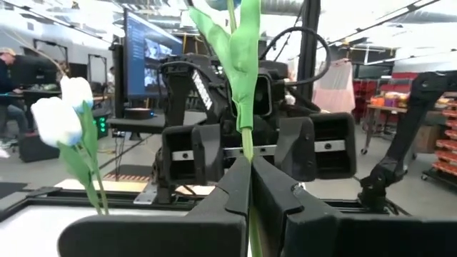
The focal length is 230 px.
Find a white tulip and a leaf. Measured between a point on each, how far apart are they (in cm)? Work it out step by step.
White tulip: pixel (56, 117), depth ≈ 21.6 cm
Leaf: pixel (78, 168), depth ≈ 25.4 cm
Gap across the image ≈ 5.5 cm
Depth gap = 25.4 − 21.6 = 3.8 cm
Distance = √(gap across the image² + depth gap²) = √(5.5² + 3.8²) = 6.7 cm
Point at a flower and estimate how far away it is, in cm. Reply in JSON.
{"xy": [75, 86], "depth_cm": 29.5}
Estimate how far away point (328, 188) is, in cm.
294.5
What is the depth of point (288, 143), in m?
0.18
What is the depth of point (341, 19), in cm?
437.9
